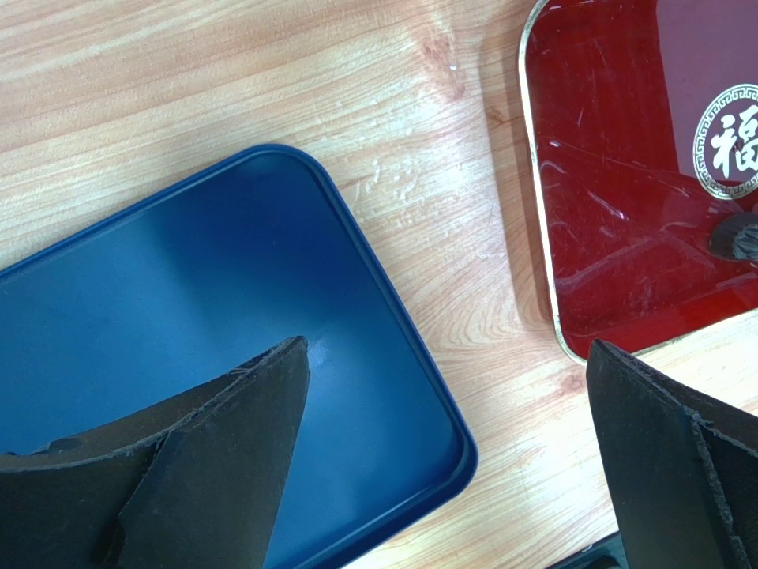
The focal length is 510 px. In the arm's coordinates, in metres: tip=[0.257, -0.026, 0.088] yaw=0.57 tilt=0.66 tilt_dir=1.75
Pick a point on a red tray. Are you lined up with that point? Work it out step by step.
Red tray: pixel (625, 178)
Going straight down, the gripper lands at: (396, 285)
Error right in the picture ≈ 0.110 m
Error up in the picture ≈ 0.044 m
Picture right, in the arm's axes = (cos(yaw), sin(yaw)) = (cos(0.57), sin(0.57)) = (0.842, 0.540)
Picture up, in the arm's axes = (-sin(yaw), cos(yaw)) = (-0.540, 0.842)
Move = error right × picture right + error up × picture up = 0.110 × (0.842, 0.540) + 0.044 × (-0.540, 0.842) = (0.069, 0.096) m
New position = tip + move = (0.257, -0.026) + (0.069, 0.096) = (0.326, 0.070) m
Length of the move = √(0.069² + 0.096²) = 0.118 m
Lined up (within 0.02 m)? 0.118 ≥ 0.02, so no
